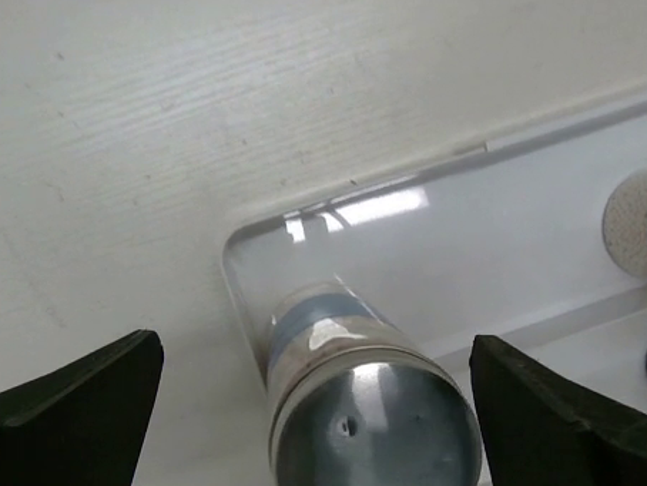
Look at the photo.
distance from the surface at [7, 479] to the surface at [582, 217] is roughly 30 centimetres
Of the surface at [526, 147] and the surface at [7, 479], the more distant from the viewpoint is the surface at [526, 147].
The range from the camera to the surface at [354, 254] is 29 centimetres.
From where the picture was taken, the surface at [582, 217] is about 30 centimetres away.
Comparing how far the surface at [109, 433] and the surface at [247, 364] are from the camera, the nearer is the surface at [109, 433].
